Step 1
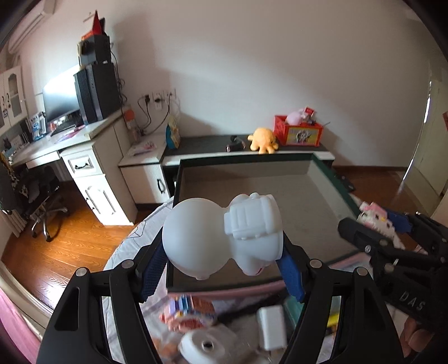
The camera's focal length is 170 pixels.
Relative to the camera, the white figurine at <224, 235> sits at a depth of 92 millimeters.
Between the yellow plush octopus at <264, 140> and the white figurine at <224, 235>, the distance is 1023 millimeters.
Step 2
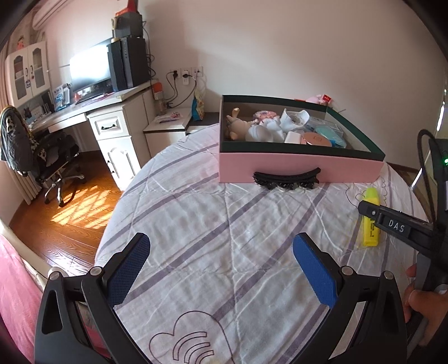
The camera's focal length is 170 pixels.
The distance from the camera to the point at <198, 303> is 114 millimeters.
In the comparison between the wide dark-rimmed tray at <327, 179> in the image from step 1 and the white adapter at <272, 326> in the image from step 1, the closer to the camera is the white adapter.
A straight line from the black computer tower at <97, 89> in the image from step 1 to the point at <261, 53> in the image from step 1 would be 1085 millimeters long.
